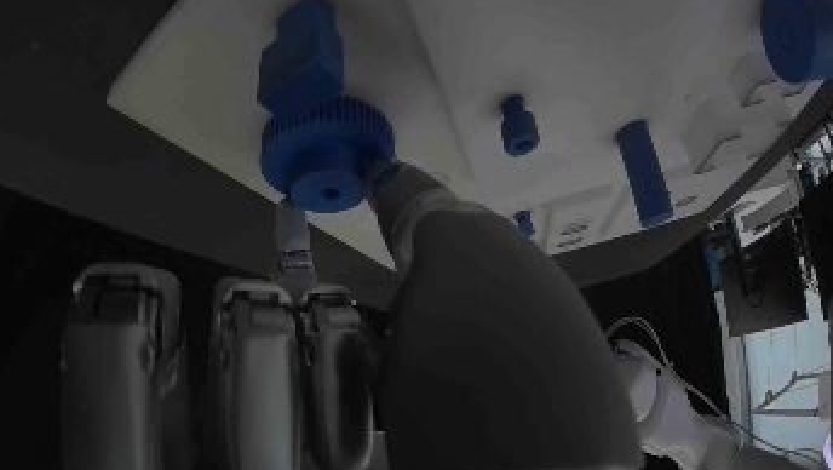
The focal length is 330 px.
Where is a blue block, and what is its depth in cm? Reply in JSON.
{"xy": [303, 69], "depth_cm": 7.3}
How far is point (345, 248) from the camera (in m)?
0.28
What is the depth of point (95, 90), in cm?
9.9
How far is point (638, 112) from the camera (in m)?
0.11
